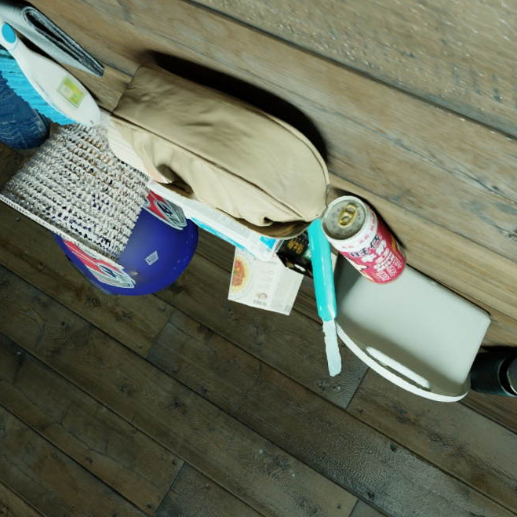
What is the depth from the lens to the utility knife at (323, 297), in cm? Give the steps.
Edge pixels: (316, 218), (336, 375)
True size across the view ~ 18.6 cm
Apparent size = sqrt((336 - 316)**2 + (375 - 218)**2) = 158 px
Focal length ~ 720 px
Depth = focal length * true size / apparent size = 720 * 18.6 / 158 = 84.8 cm
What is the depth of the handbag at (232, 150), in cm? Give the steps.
Edge pixels: (117, 103), (325, 206)
True size across the view ~ 20.5 cm
Apparent size = sqrt((325 - 117)**2 + (206 - 103)**2) = 232 px
Depth = focal length * true size / apparent size = 720 * 20.5 / 232 = 63.6 cm
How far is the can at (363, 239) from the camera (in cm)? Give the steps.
Edge pixels: (328, 204), (400, 275)
True size across the view ~ 10.7 cm
Apparent size = sqrt((400 - 328)**2 + (275 - 204)**2) = 101 px
Depth = focal length * true size / apparent size = 720 * 10.7 / 101 = 76.3 cm
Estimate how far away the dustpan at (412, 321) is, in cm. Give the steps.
Edge pixels: (335, 267), (479, 351)
True size across the view ~ 21.9 cm
Apparent size = sqrt((479 - 335)**2 + (351 - 267)**2) = 167 px
Depth = focal length * true size / apparent size = 720 * 21.9 / 167 = 94.4 cm
